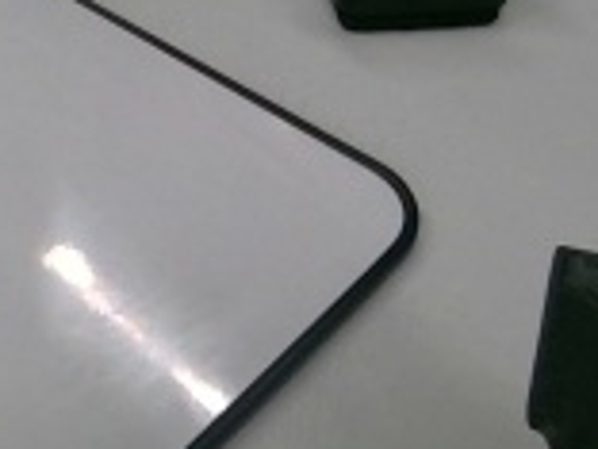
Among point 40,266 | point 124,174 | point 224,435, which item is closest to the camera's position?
point 224,435

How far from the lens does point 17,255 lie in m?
0.182

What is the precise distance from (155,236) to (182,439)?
51 mm

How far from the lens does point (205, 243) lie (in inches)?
7.47

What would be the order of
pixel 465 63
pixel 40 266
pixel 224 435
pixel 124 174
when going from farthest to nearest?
1. pixel 465 63
2. pixel 124 174
3. pixel 40 266
4. pixel 224 435

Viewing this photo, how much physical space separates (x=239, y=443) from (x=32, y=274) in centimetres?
6.0

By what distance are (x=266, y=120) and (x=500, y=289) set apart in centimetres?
7.1

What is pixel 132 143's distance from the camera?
0.685 ft

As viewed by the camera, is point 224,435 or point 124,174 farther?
point 124,174

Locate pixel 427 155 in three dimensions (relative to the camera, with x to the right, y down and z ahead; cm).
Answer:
(3.1, -1.7, 22.0)

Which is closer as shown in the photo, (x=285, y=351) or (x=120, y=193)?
(x=285, y=351)

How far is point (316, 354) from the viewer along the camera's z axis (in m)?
0.177

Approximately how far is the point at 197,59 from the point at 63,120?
0.142 ft

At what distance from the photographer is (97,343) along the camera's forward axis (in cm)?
17.0

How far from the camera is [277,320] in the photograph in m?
0.178

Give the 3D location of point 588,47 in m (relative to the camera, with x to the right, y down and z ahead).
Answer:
(0.080, -0.050, 0.255)

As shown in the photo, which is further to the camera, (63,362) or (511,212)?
(511,212)

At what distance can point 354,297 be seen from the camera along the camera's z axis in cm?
18.5

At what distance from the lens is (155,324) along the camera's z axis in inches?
6.87

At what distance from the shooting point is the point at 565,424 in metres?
0.098

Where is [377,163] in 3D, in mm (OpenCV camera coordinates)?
(18, -15, 213)

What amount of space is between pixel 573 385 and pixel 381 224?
10.4cm

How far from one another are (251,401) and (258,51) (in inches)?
4.51
